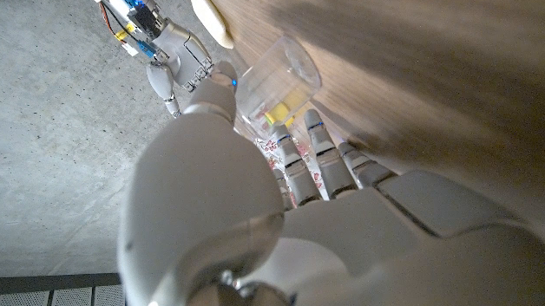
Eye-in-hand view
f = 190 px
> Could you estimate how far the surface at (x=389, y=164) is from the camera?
138 mm.
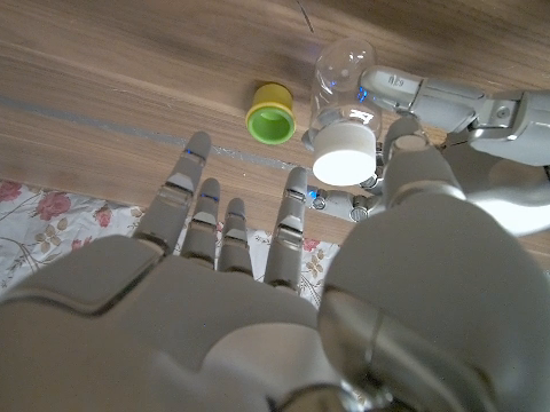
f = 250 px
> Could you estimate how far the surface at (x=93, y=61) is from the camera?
262 mm.
